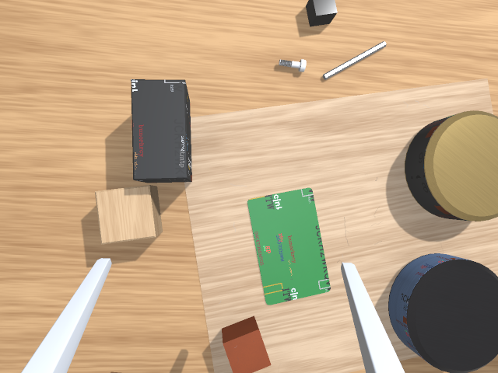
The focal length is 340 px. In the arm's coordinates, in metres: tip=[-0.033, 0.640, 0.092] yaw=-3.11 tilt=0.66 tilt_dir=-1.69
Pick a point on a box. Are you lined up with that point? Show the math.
Box: at (161, 130)
Going straight down, the gripper lands at: (218, 230)
Gap right in the image ≈ -0.039 m
Gap up in the image ≈ 0.068 m
Image right, in the arm's axes = (cos(yaw), sin(yaw)) = (cos(-3.11), sin(-3.11)) = (-1.000, -0.032)
Image up, in the arm's axes = (-sin(yaw), cos(yaw)) = (0.032, -1.000)
Move = gap right * image right + gap up * image up = -0.039 * (-1.000, -0.032) + 0.068 * (0.032, -1.000) = (0.041, -0.067) m
Goal = tip + move = (-0.033, 0.640) + (0.041, -0.067) = (0.008, 0.573) m
Distance to move = sqrt(0.041^2 + (-0.067)^2) = 0.079 m
Lined up (within 0.02 m)? 0.079 >= 0.02, so no
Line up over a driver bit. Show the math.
Driver bit: at (354, 60)
Going straight down, the gripper lands at: (218, 230)
Gap right in the image ≈ 0.108 m
Gap up in the image ≈ 0.142 m
Image right, in the arm's axes = (cos(yaw), sin(yaw)) = (cos(-3.11), sin(-3.11)) = (-1.000, -0.032)
Image up, in the arm's axes = (-sin(yaw), cos(yaw)) = (0.032, -1.000)
Move = gap right * image right + gap up * image up = 0.108 * (-1.000, -0.032) + 0.142 * (0.032, -1.000) = (-0.103, -0.145) m
Goal = tip + move = (-0.033, 0.640) + (-0.103, -0.145) = (-0.136, 0.495) m
Distance to move = sqrt((-0.103)^2 + (-0.145)^2) = 0.178 m
Already lined up (within 0.02 m)? 0.178 >= 0.02, so no
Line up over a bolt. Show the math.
Bolt: at (294, 64)
Going straight down, the gripper lands at: (218, 230)
Gap right in the image ≈ 0.057 m
Gap up in the image ≈ 0.133 m
Image right, in the arm's axes = (cos(yaw), sin(yaw)) = (cos(-3.11), sin(-3.11)) = (-1.000, -0.032)
Image up, in the arm's axes = (-sin(yaw), cos(yaw)) = (0.032, -1.000)
Move = gap right * image right + gap up * image up = 0.057 * (-1.000, -0.032) + 0.133 * (0.032, -1.000) = (-0.053, -0.135) m
Goal = tip + move = (-0.033, 0.640) + (-0.053, -0.135) = (-0.086, 0.505) m
Distance to move = sqrt((-0.053)^2 + (-0.135)^2) = 0.145 m
Already lined up (within 0.02 m)? 0.145 >= 0.02, so no
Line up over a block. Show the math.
Block: at (128, 214)
Going straight down, the gripper lands at: (218, 230)
Gap right in the image ≈ -0.061 m
Gap up in the image ≈ 0.015 m
Image right, in the arm's axes = (cos(yaw), sin(yaw)) = (cos(-3.11), sin(-3.11)) = (-1.000, -0.032)
Image up, in the arm's axes = (-sin(yaw), cos(yaw)) = (0.032, -1.000)
Move = gap right * image right + gap up * image up = -0.061 * (-1.000, -0.032) + 0.015 * (0.032, -1.000) = (0.061, -0.013) m
Goal = tip + move = (-0.033, 0.640) + (0.061, -0.013) = (0.028, 0.627) m
Distance to move = sqrt(0.061^2 + (-0.013)^2) = 0.062 m
Already lined up (within 0.02 m)? 0.062 >= 0.02, so no
